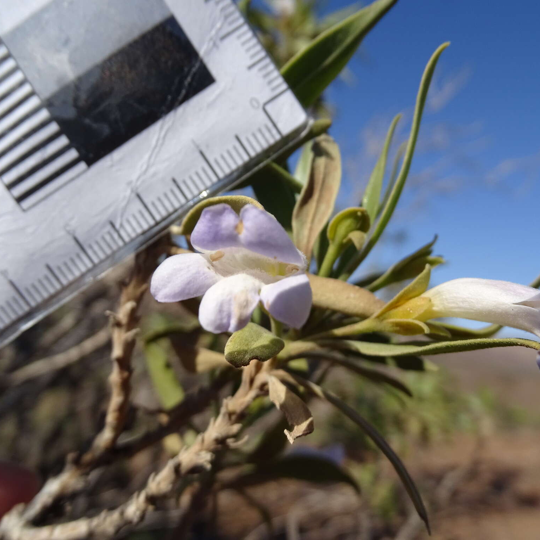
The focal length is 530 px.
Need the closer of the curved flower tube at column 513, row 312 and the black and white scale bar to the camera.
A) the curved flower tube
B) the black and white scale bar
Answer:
A
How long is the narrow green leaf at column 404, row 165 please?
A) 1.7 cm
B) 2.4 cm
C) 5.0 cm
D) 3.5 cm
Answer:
D
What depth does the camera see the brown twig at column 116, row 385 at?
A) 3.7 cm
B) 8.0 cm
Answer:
B
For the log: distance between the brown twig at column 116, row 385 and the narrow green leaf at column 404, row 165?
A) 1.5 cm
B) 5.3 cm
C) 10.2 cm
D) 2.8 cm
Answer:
B
